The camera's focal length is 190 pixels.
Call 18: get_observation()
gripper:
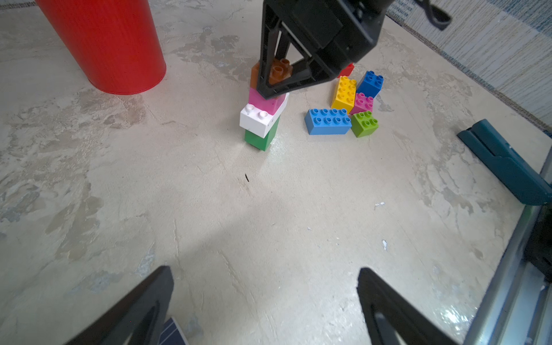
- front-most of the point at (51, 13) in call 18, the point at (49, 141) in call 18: point at (51, 13) in call 18
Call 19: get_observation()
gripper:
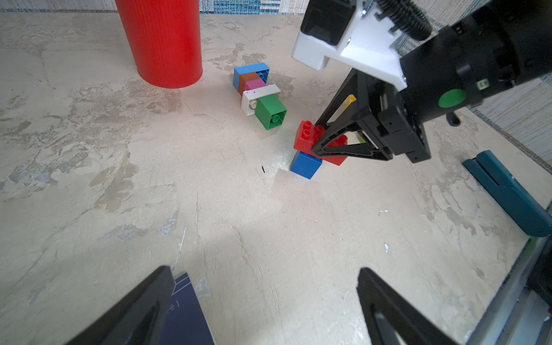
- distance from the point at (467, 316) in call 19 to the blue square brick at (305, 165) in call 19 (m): 0.244
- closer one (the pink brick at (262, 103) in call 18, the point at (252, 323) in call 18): point at (252, 323) in call 18
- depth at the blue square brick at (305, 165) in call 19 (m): 0.260
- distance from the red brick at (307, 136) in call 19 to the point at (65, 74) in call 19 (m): 0.370
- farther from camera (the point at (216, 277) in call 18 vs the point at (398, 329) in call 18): point at (216, 277) in call 18
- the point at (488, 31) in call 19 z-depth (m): 0.129
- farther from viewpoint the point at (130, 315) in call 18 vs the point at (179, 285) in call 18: point at (179, 285) in call 18
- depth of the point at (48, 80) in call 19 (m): 0.277
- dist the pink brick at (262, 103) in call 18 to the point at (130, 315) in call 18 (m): 0.192
